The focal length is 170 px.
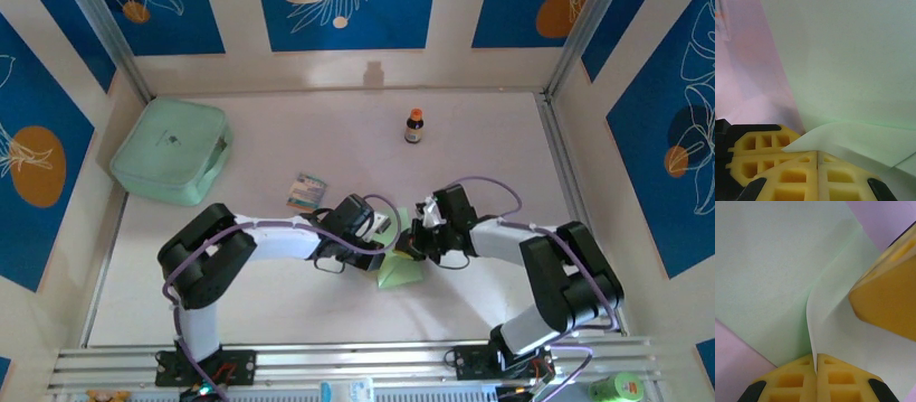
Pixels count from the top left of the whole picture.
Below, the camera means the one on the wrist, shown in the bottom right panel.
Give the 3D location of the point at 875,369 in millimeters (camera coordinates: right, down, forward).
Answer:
(44, 50, 120)

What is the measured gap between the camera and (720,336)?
2.90 inches

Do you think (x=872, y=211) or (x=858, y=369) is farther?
(x=872, y=211)

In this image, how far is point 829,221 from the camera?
9.9 centimetres

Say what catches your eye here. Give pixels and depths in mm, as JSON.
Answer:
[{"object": "sheet", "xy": [813, 326], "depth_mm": 95}]

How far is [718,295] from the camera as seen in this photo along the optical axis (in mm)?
73

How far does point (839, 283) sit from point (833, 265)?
11 millimetres

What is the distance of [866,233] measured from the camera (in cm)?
11.2

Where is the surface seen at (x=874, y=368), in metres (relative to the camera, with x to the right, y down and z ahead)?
(0.043, 0.049, 0.120)

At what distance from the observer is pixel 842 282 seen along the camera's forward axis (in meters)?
0.10

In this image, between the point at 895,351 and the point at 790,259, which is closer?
the point at 790,259

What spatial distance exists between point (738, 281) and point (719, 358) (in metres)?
0.04

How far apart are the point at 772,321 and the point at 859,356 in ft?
0.21

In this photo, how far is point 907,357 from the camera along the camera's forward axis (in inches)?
5.39

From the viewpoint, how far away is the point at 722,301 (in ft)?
0.24

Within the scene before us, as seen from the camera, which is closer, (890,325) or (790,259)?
(890,325)

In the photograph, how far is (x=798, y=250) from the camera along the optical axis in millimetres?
90

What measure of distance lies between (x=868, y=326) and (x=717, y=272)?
0.10 m
